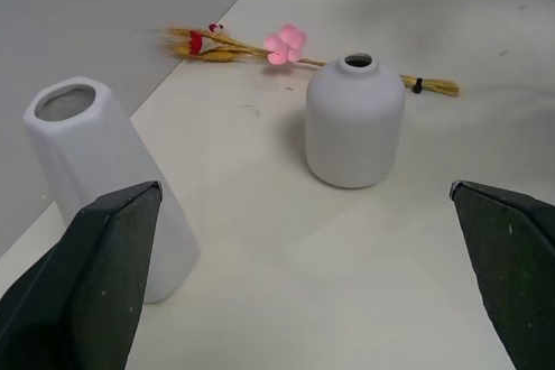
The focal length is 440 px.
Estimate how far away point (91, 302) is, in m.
0.07
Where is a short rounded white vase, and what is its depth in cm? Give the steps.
Position in the image: (354, 95)
Endpoints: (351, 188), (357, 54)
Size in the image = √((357 - 351)² + (188 - 54)²) = 134 px
True size ≈ 9.2 cm
Depth = focal length × true size / size in the image = 440 × 9.2 / 134 = 30.2 cm
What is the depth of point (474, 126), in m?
0.36
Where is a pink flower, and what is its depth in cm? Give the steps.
Position in the image: (284, 45)
Endpoints: (268, 49), (306, 39)
Size in the image = √((306 - 268)² + (49 - 39)²) = 39 px
True size ≈ 3.7 cm
Depth = focal length × true size / size in the image = 440 × 3.7 / 39 = 41.7 cm
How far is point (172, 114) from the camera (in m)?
0.40
